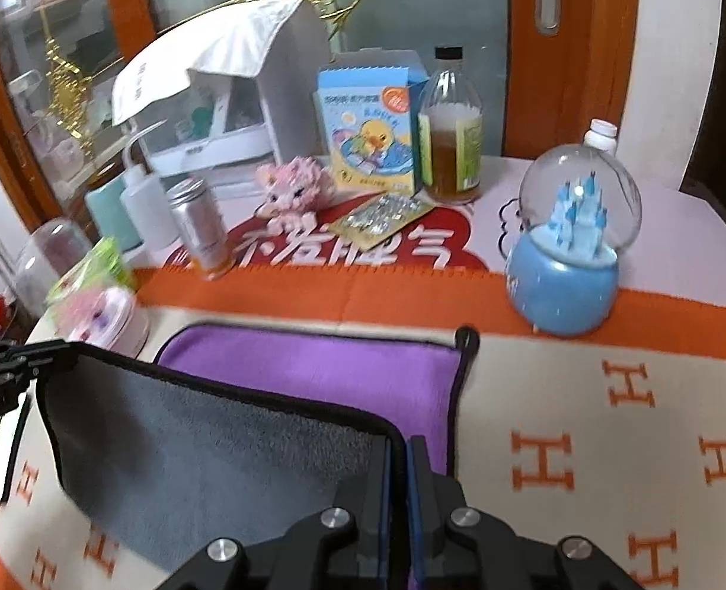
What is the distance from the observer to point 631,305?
29.0cm

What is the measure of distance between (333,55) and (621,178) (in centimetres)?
36.0

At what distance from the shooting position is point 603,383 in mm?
240

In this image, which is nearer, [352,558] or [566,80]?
[352,558]

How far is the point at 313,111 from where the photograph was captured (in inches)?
21.05

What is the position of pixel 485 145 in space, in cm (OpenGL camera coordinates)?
(20.2, 26.5, -56.4)

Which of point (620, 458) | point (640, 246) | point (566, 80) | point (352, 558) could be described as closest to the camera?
point (352, 558)

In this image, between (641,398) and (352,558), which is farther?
(641,398)

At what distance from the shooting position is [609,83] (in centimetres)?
39.2

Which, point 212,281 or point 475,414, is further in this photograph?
point 212,281

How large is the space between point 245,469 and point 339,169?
436 millimetres

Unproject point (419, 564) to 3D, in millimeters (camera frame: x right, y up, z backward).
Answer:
(11, -55, -59)

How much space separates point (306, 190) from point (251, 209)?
0.443ft

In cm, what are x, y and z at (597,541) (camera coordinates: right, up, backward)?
(15.2, -15.7, -15.8)

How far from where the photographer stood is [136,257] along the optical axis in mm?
490

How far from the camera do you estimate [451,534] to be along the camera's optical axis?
0.210 feet

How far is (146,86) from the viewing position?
389 millimetres

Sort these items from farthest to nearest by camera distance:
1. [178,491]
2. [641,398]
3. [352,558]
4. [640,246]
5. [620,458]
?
1. [640,246]
2. [641,398]
3. [620,458]
4. [178,491]
5. [352,558]

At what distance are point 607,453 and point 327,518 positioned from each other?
23.6 cm

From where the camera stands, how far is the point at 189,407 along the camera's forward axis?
152 millimetres

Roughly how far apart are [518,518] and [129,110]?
66.1 centimetres

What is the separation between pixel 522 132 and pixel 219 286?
1.686 feet

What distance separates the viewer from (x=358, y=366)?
27.9 cm
